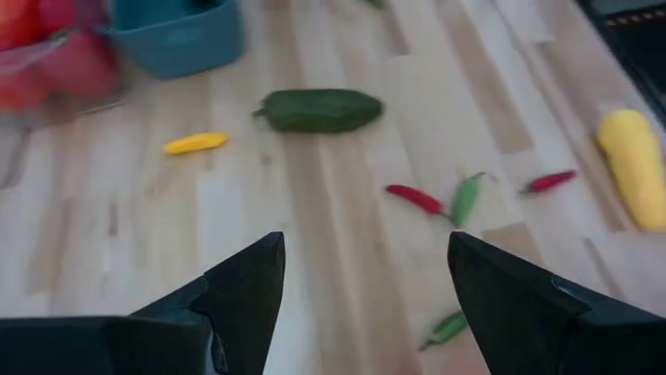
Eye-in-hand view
[request] What distance is the spot at (580, 279) from the camera at? Measure in metres. Reply in plain English.
[reply] Somewhere near 0.29 metres.
[request] From this vantage point, how far off is the spot at (46, 84)? Measure in metres. Reply in plain English.
[reply] The depth is 0.34 metres.
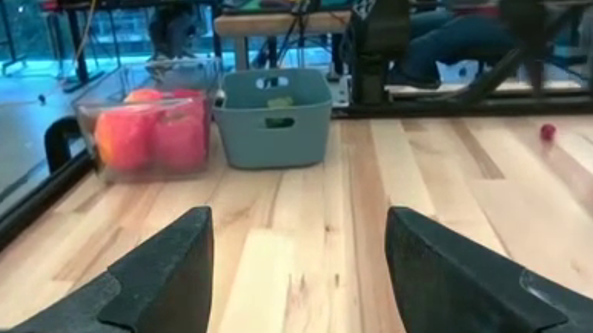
[request] What distance is the spot at (60, 263) from the camera at? Measure in metres. Reply in plain English.
[reply] Somewhere near 0.42 metres.
[request] From this vantage point, how far off is the spot at (6, 138)? Measure in metres. Reply in plain English.
[reply] The depth is 3.29 metres.
